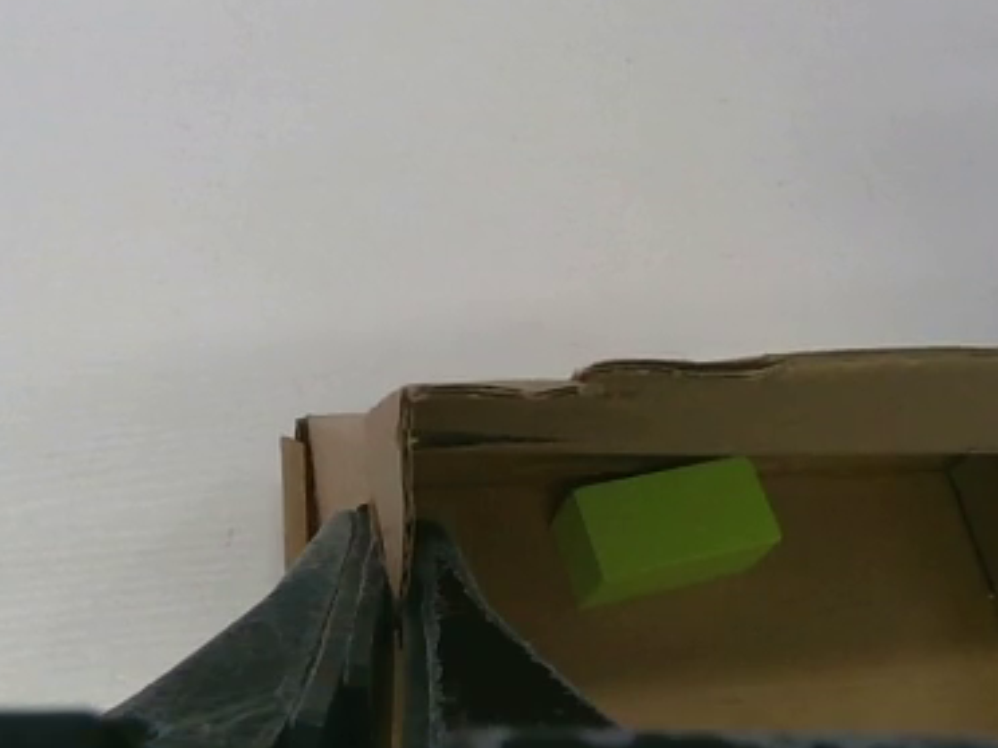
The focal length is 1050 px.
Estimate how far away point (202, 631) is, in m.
0.26
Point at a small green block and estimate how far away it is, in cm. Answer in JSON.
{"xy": [672, 529], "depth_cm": 26.0}
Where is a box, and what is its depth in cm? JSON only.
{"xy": [921, 601], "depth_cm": 29.5}
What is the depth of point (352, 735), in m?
0.09
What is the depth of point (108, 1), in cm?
33.0
